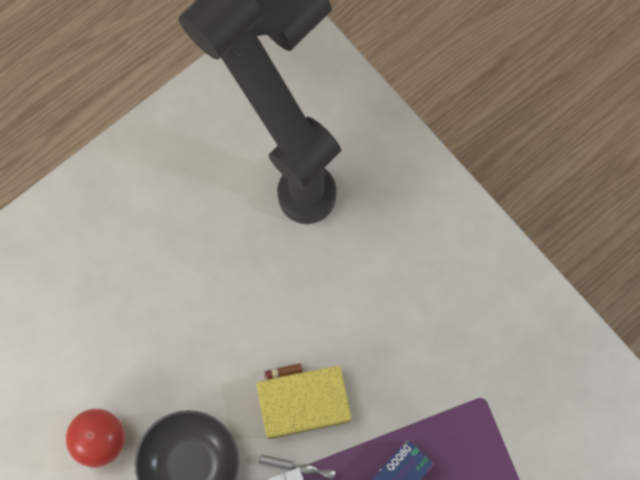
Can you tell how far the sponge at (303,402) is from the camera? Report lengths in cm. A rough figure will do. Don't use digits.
One hundred fifty-three centimetres.
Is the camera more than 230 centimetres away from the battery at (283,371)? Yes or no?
No.
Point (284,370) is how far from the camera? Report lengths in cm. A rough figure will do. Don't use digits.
One hundred fifty-six centimetres.
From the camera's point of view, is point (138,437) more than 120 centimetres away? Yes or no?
Yes.
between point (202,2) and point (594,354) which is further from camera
Point (594,354).
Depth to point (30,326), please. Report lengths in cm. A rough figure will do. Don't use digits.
One hundred fifty-nine centimetres.
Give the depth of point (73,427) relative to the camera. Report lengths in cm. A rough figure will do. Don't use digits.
One hundred fifty centimetres.
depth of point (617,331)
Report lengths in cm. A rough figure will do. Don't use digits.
Two hundred twenty-six centimetres.
